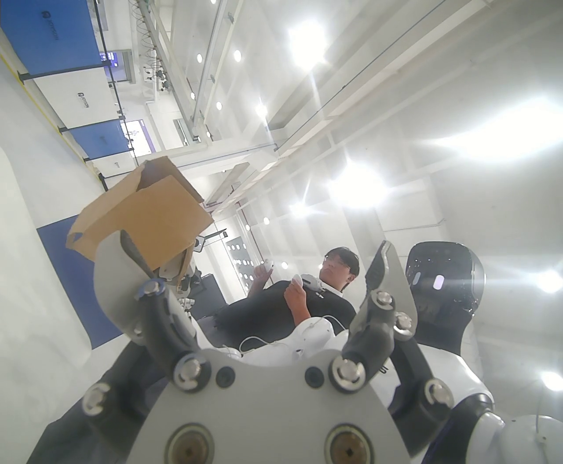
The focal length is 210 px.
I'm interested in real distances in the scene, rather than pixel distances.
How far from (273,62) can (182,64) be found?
8.866 ft

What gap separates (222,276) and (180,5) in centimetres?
697.1

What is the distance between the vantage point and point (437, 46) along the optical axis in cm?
338.1

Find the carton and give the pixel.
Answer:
(144, 215)

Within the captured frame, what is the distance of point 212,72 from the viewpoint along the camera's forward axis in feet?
17.21

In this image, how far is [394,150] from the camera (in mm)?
4486

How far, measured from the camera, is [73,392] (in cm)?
37.9

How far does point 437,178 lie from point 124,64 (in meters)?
7.77

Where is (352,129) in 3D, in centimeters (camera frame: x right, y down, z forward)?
(197.1, -253.9, 515.4)

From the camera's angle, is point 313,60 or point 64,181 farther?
point 313,60

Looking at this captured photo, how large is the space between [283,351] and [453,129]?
4873mm

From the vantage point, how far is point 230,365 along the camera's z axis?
0.06 meters

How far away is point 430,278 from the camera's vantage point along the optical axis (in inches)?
19.58

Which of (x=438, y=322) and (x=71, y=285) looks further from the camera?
(x=71, y=285)

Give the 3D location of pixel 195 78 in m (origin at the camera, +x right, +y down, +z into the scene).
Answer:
(-2.187, -4.264, 5.668)

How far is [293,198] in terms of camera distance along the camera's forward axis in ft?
23.70

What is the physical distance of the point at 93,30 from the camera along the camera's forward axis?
224.6 centimetres
